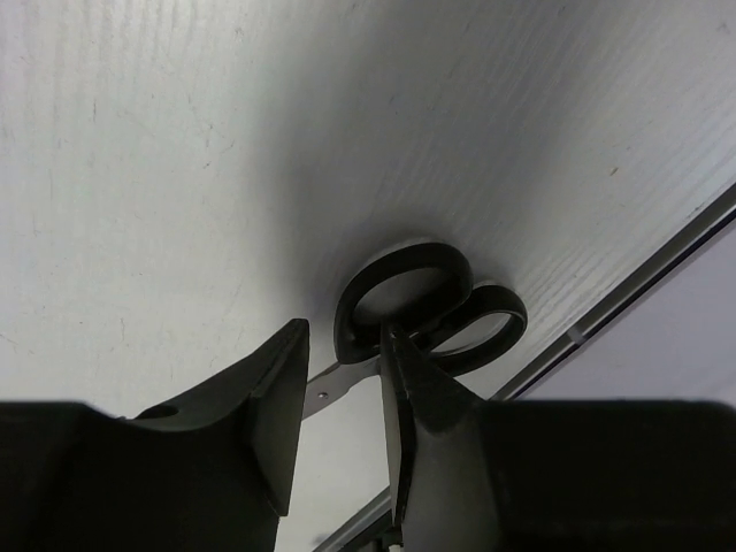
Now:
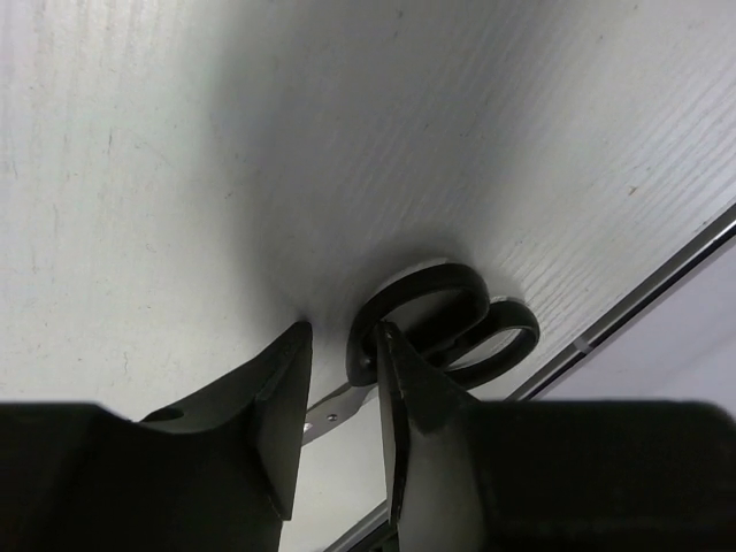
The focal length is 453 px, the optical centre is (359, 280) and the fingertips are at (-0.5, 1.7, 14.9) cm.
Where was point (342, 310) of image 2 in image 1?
[327, 285]
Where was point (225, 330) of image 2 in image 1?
[214, 300]
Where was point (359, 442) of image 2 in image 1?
[353, 423]
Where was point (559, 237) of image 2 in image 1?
[543, 219]
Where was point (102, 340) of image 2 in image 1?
[100, 305]
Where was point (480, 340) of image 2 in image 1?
[465, 323]
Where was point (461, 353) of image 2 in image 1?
[447, 336]
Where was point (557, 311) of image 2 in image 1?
[545, 297]
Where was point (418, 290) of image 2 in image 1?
[401, 268]
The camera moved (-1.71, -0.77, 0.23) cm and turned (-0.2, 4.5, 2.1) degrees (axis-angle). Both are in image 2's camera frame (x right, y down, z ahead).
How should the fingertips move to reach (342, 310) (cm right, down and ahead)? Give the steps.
In image 1: (327, 285)
Lens distortion: small
Corrected for the turn = (327, 285) rotated by (0.2, -4.5, -2.1) degrees = (291, 285)
Parallax in x = 291 − 342 = -51 px
Pixels from centre = 291 − 359 = -68 px
Depth = (focal length × move right − pixels from centre × move ahead) ÷ parallax = (453 × (-1.71) − (-68) × 0.23) ÷ (-51) = (-774.63 − (-15.64)) ÷ (-51) = -758.99 ÷ (-51) = 14.9 cm
Right of the camera = (x − centre x) × depth ÷ focal length = (342 − 359) × 14.9 ÷ 453 = -0.6 cm
Down from the camera = (y − centre y) × depth ÷ focal length = (310 − 280) × 14.9 ÷ 453 = 1.0 cm
Offset = (right, down, depth) − fingertips = (-0.6, 1.0, 14.9) − (-0.5, 1.7, 14.9) = (-0.1, -0.7, 0.0) cm
Between the fingers? maybe
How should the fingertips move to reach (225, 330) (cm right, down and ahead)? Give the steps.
In image 1: (214, 300)
Lens distortion: small
Corrected for the turn = (214, 300) rotated by (0.2, -4.5, -2.1) degrees = (175, 305)
Parallax in x = 175 − 225 = -50 px
Pixels from centre = 175 − 359 = -184 px
Depth = (focal length × move right − pixels from centre × move ahead) ÷ parallax = (453 × (-1.71) − (-184) × 0.23) ÷ (-50) = (-774.63 − (-42.32)) ÷ (-50) = -732.31 ÷ (-50) = 14.6 cm
Right of the camera = (x − centre x) × depth ÷ focal length = (225 − 359) × 14.6 ÷ 453 = -4.3 cm
Down from the camera = (y − centre y) × depth ÷ focal length = (330 − 280) × 14.6 ÷ 453 = 1.6 cm
Offset = (right, down, depth) − fingertips = (-4.3, 1.6, 14.6) − (-0.5, 1.7, 14.9) = (-3.8, -0.1, -0.3) cm
Between the fingers? maybe
